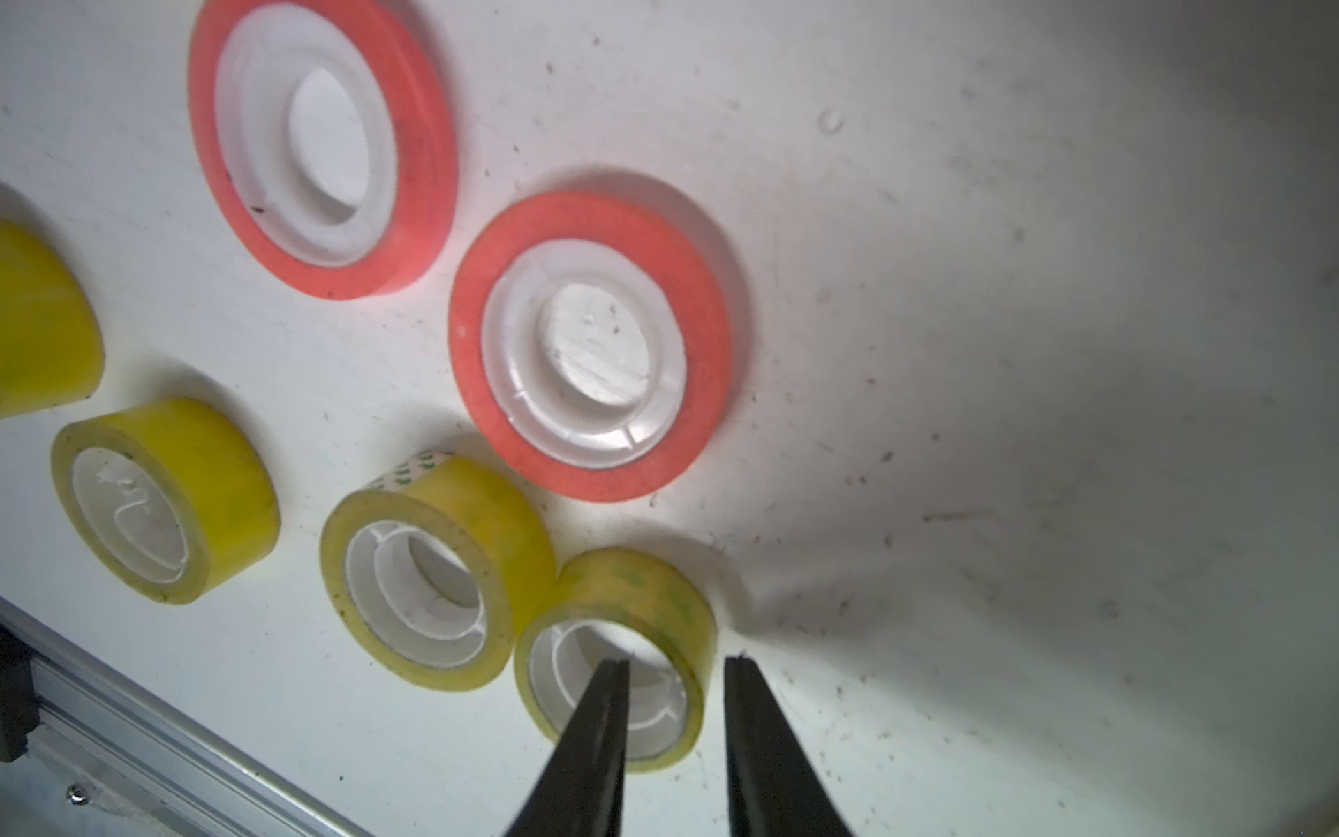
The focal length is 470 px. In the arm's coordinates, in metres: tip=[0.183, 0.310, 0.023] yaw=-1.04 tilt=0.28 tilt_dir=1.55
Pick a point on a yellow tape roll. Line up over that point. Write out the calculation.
Yellow tape roll: pixel (631, 586)
Spot straight below the gripper: (671, 681)
Offset right in the picture ≈ -0.010 m
Offset up in the picture ≈ 0.017 m
Picture right, in the arm's axes = (cos(yaw), sin(yaw)) = (cos(-1.04), sin(-1.04)) = (0.506, -0.862)
Picture up, in the arm's axes = (-sin(yaw), cos(yaw)) = (0.862, 0.506)
Move = offset right * picture right + offset up * picture up = -0.010 * (0.506, -0.862) + 0.017 * (0.862, 0.506) = (0.010, 0.017) m
New position = tip + move = (0.183, 0.310) + (0.010, 0.017) = (0.193, 0.327) m
Distance to move = sqrt(0.010^2 + 0.017^2) = 0.01972 m
Lined up before moving (within 0.02 m)? 0.01972 < 0.02, so yes
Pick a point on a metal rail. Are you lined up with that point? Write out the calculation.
Metal rail: pixel (144, 732)
Spot straight below the gripper: (671, 681)
Offset right in the picture ≈ -0.219 m
Offset up in the picture ≈ -0.095 m
Picture right, in the arm's axes = (cos(yaw), sin(yaw)) = (cos(-1.04), sin(-1.04)) = (0.506, -0.862)
Picture up, in the arm's axes = (-sin(yaw), cos(yaw)) = (0.862, 0.506)
Move = offset right * picture right + offset up * picture up = -0.219 * (0.506, -0.862) + (-0.095) * (0.862, 0.506) = (-0.193, 0.141) m
New position = tip + move = (0.183, 0.310) + (-0.193, 0.141) = (-0.010, 0.451) m
Distance to move = sqrt((-0.193)^2 + 0.141^2) = 0.239 m
Lined up (within 0.02 m)? 0.239 >= 0.02, so no
